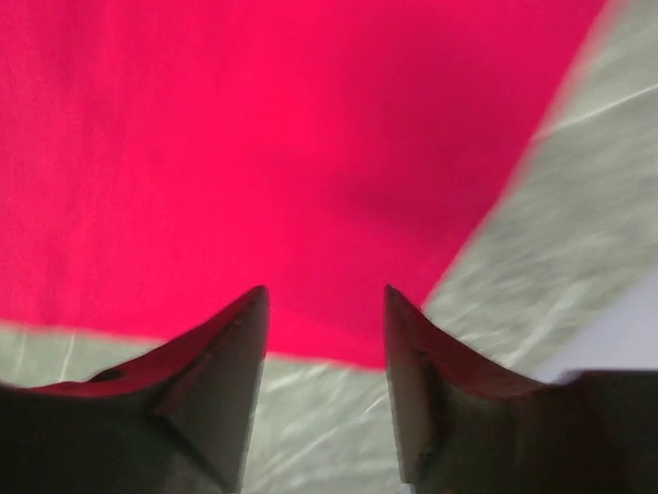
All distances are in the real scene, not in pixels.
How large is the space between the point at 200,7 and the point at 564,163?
201mm

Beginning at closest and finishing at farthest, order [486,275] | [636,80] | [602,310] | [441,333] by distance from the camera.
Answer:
[441,333], [636,80], [486,275], [602,310]

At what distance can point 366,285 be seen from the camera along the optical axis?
26.3 centimetres

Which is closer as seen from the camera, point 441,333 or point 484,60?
point 441,333

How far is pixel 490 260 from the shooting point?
27.0 centimetres

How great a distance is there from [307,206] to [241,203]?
0.034m

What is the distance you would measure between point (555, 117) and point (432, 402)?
20.4cm

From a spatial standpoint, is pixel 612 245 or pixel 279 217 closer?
pixel 279 217

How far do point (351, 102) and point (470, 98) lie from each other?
5.9 cm

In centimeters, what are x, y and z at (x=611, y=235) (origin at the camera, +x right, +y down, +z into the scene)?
(18.3, -0.8, 27.6)

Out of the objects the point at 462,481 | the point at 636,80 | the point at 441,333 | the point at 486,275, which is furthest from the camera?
the point at 486,275

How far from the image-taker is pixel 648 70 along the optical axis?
21.6cm

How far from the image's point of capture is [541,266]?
28.0 centimetres

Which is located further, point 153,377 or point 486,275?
point 486,275

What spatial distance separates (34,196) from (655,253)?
0.373m

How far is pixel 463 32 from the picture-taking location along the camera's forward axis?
0.624ft

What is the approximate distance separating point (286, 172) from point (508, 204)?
0.129m

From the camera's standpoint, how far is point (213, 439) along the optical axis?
0.090 metres

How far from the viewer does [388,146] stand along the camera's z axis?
0.215m

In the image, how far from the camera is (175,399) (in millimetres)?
70

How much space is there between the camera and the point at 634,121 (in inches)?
9.10

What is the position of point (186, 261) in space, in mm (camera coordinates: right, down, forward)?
(-76, 8, 232)

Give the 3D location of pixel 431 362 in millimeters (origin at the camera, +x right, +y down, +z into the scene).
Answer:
(20, 22, 82)
